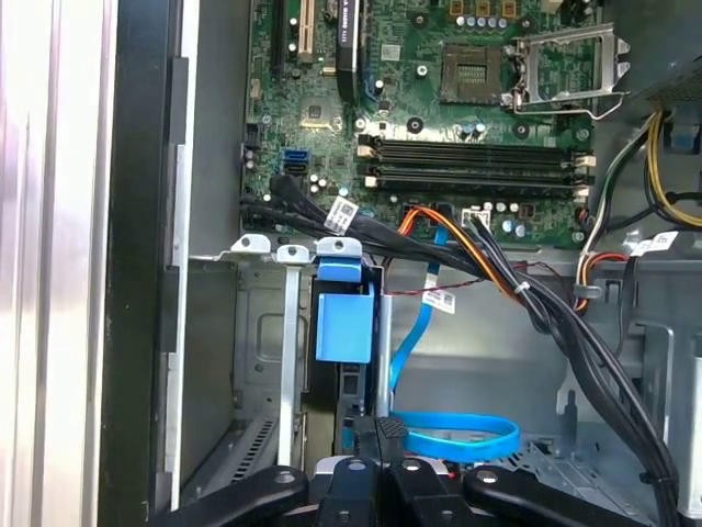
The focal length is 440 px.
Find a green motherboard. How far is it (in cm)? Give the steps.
Position in the image: (434, 74)
Endpoints: (247, 110), (590, 125)
Span in the image = sqrt((590 - 247)^2 + (125 - 110)^2) = 343 px
Physical span: about 24.2 cm
Depth = focal length * physical span / span in the image = 440 * 24.2 / 343 = 31.0 cm
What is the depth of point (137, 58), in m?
0.152
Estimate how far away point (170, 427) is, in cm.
16.0
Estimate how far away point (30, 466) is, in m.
0.333
